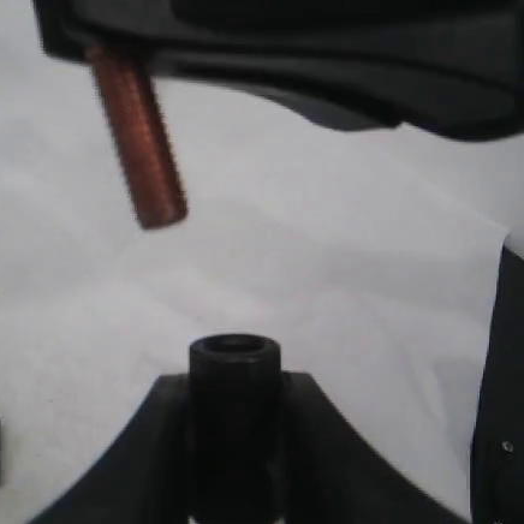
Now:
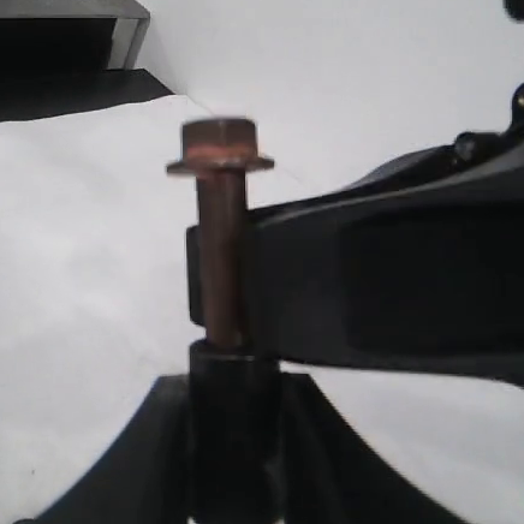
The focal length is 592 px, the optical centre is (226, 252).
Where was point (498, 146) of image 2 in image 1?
moved
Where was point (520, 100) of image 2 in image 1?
moved
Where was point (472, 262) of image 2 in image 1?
moved
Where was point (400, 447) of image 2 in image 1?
[352, 300]
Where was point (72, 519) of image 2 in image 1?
on the gripper
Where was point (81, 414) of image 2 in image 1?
[22, 306]
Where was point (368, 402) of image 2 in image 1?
[318, 261]
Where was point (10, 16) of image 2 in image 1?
out of view
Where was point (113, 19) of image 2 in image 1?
out of view
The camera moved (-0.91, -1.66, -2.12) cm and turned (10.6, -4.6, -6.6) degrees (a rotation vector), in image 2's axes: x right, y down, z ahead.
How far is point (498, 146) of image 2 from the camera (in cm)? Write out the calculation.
In image 1: it moved, so can't triangulate
Depth by eye ≈ 14.7 cm
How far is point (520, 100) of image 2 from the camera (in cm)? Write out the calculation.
In image 1: it moved, so can't triangulate
Depth by eye ≈ 17.7 cm
